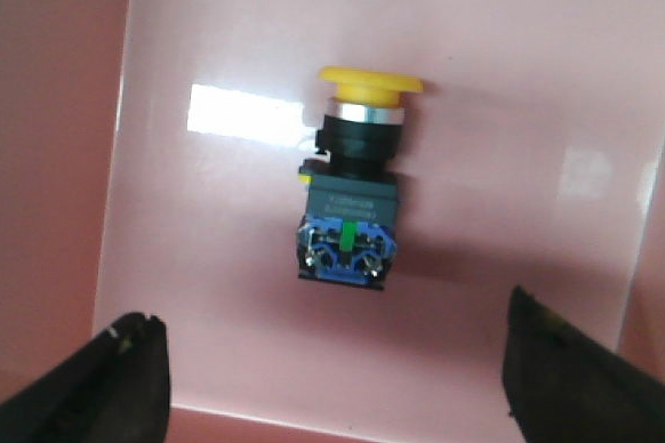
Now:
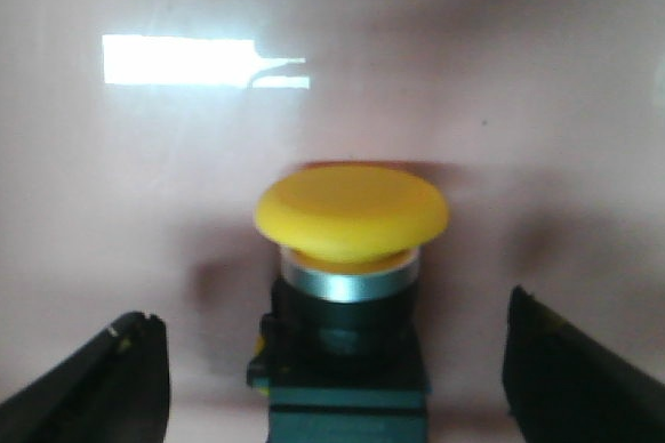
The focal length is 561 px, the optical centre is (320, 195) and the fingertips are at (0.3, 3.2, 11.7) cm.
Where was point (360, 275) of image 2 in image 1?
[371, 107]
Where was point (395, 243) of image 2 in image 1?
[393, 86]
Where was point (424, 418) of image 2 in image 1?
[396, 202]
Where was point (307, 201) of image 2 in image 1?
[346, 65]
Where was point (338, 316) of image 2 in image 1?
[355, 131]
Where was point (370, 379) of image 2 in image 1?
[368, 177]
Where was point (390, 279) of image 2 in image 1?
[386, 114]
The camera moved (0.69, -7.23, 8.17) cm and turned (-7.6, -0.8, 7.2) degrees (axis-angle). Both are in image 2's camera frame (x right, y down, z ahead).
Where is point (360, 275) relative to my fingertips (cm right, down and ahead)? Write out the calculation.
Match in image 1: (371, 107)
Lens distortion: small
Corrected for the turn = (371, 107) rotated by (7.6, 0.8, -7.2) degrees = (364, 22)
Shift in y = 22 − 275 = -253 px
Pixels from centre = 22 − 195 = -173 px
Depth = (focal length × move down − pixels from centre × move ahead) ÷ shift = (561 × (-7.23) − (-173) × 8.17) ÷ (-253) = (-4056.03 − (-1413.41)) ÷ (-253) = -2642.62 ÷ (-253) = 10.4 cm
Right of the camera = (x − centre x) × depth ÷ focal length = (360 − 320) × 10.4 ÷ 561 = 0.7 cm
Down from the camera = (y − centre y) × depth ÷ focal length = (275 − 195) × 10.4 ÷ 561 = 1.5 cm
From the fingertips = (right, down, depth) − fingertips = (0.7, 1.5, 10.4) − (0.3, 3.2, 11.7) = (0.4, -1.7, -1.3) cm
Would closing now pinch that exact spot? no
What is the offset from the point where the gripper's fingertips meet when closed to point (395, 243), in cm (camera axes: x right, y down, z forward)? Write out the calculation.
Match in image 1: (393, 86)
Lens distortion: small
Corrected for the turn = (393, 86) rotated by (7.6, 0.8, -7.2) degrees = (384, -3)
Shift in y = -3 − 243 = -246 px
Pixels from centre = -3 − 195 = -198 px
Depth = (focal length × move down − pixels from centre × move ahead) ÷ shift = (561 × (-7.23) − (-198) × 8.17) ÷ (-246) = (-4056.03 − (-1617.66)) ÷ (-246) = -2438.37 ÷ (-246) = 9.9 cm
Right of the camera = (x − centre x) × depth ÷ focal length = (395 − 320) × 9.9 ÷ 561 = 1.3 cm
Down from the camera = (y − centre y) × depth ÷ focal length = (243 − 195) × 9.9 ÷ 561 = 0.8 cm
From the fingertips = (right, down, depth) − fingertips = (1.3, 0.8, 9.9) − (0.3, 3.2, 11.7) = (1.0, -2.4, -1.8) cm
Would closing now pinch that exact spot? no
